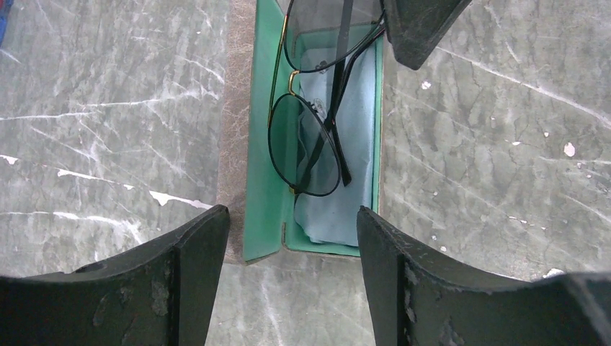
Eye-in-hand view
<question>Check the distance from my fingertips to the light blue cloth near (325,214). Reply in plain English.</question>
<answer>The gap between the jaw tips and the light blue cloth near (325,214) is about 7.1 cm.</answer>
